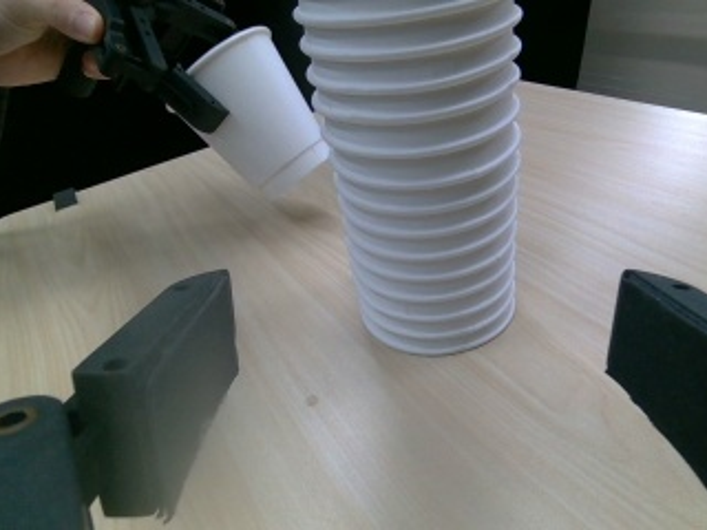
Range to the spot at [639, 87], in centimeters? 148.1 centimeters
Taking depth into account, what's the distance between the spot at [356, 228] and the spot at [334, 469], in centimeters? 10.5 centimeters
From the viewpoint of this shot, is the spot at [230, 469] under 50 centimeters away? yes
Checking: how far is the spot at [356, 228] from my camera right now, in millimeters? 223 millimeters
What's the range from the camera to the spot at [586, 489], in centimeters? 17.3 centimeters
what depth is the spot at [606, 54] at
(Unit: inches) 60.0 inches
